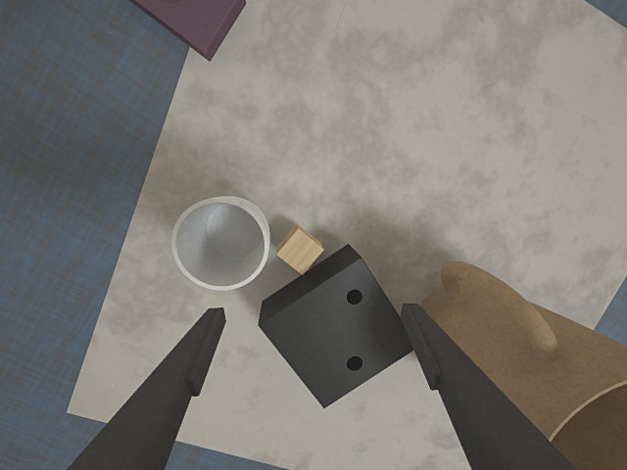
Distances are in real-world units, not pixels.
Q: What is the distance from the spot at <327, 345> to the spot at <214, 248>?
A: 10.4 cm
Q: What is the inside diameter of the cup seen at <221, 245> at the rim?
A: 4.7 cm
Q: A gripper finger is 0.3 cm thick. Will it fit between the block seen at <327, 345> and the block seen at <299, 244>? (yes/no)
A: Yes
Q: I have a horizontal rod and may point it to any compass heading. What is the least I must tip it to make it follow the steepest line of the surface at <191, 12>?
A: 0 deg
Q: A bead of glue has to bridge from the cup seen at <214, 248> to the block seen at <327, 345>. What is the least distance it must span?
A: 3.1 cm
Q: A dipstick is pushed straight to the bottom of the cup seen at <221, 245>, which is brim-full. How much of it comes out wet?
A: 5.0 cm
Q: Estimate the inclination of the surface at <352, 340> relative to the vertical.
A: 90 deg
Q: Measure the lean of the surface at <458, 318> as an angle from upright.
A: 4 deg
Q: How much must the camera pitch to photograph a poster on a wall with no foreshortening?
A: 77 deg
